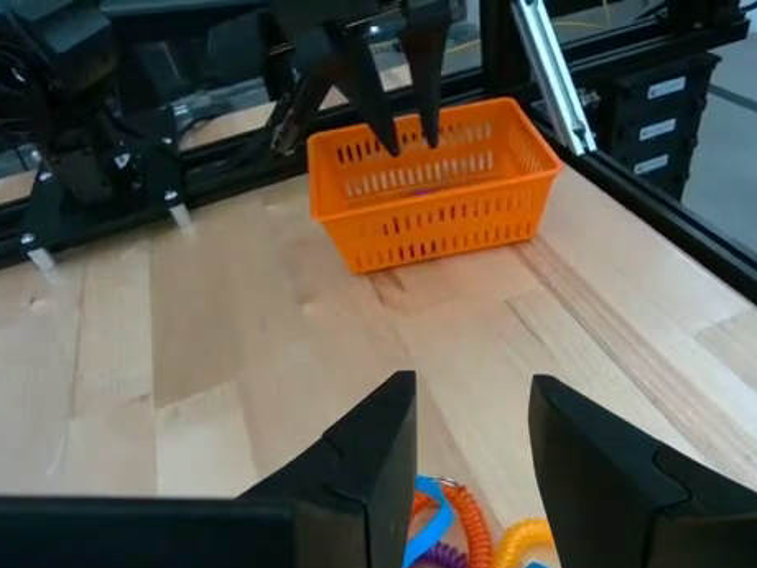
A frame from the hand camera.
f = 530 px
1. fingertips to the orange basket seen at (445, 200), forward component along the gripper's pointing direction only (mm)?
212mm
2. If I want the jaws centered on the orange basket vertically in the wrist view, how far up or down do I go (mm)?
6mm up
